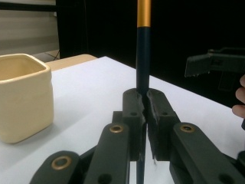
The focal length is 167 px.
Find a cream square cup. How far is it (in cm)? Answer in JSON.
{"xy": [11, 95], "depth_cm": 20.8}
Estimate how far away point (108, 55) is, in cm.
133.9
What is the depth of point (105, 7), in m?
1.189
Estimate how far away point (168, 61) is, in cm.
100.2
